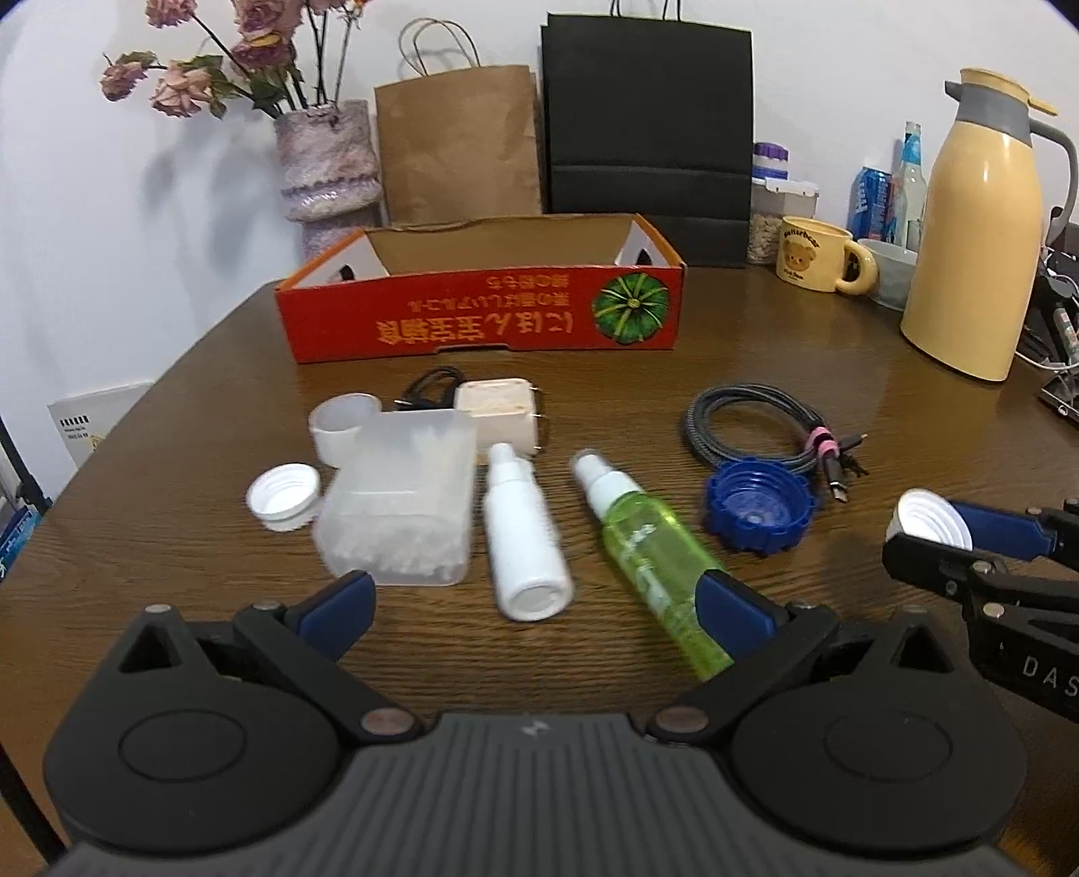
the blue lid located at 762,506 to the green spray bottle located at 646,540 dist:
0.08m.
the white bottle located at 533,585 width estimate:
0.03m.
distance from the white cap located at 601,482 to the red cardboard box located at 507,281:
0.20m.
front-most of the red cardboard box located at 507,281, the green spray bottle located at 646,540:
The green spray bottle.
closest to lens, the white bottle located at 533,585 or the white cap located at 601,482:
The white bottle.
